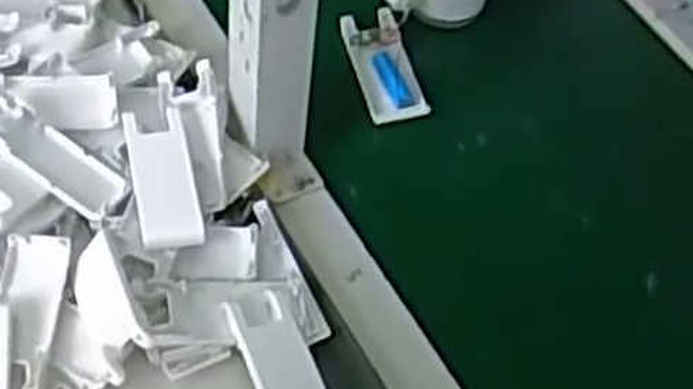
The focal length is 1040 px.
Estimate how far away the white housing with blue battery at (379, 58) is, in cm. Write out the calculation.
Edges: (351, 14), (391, 123)
True size ~ 8.5 cm
Apparent size = sqrt((391 - 351)**2 + (123 - 14)**2) = 116 px
Distance = focal length * true size / apparent size = 1040 * 8.5 / 116 = 76.2 cm
